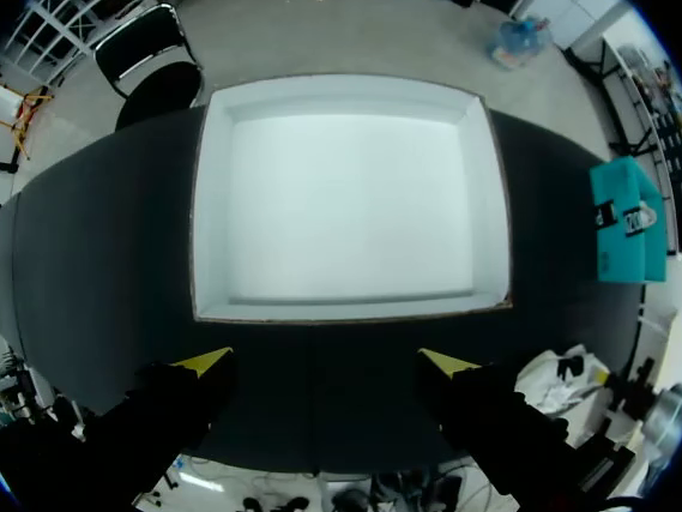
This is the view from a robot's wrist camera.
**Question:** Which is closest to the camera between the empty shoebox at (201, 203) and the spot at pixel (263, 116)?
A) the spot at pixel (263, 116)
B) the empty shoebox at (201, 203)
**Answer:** B) the empty shoebox at (201, 203)

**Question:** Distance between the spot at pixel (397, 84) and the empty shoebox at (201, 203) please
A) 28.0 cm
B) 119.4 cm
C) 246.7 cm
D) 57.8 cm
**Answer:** A) 28.0 cm

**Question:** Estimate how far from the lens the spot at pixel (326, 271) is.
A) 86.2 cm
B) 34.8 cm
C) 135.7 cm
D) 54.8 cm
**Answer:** B) 34.8 cm

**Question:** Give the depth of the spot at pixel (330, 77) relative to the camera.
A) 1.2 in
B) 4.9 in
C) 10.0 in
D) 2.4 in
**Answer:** C) 10.0 in

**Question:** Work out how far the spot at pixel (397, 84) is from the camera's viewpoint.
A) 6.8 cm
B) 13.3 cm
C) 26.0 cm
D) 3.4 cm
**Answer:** C) 26.0 cm

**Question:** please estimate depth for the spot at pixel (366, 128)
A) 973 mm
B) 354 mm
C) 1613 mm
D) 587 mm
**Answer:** B) 354 mm

